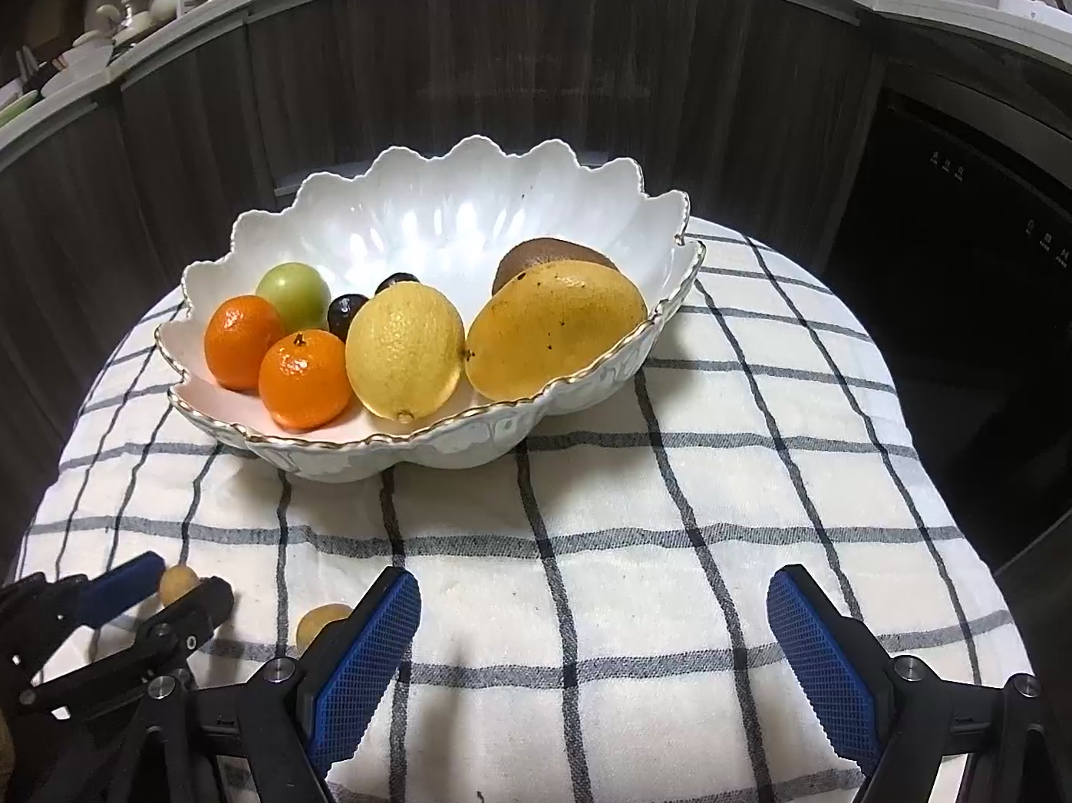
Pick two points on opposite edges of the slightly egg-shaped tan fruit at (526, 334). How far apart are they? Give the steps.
Actual size ≈ 7.4 cm
Edge pixels: (466, 366), (629, 280)
Size in pixels = √((629 - 466)² + (366 - 280)²) = 184 px
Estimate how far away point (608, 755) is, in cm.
12.8
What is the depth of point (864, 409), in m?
0.239
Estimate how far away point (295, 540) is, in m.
0.168
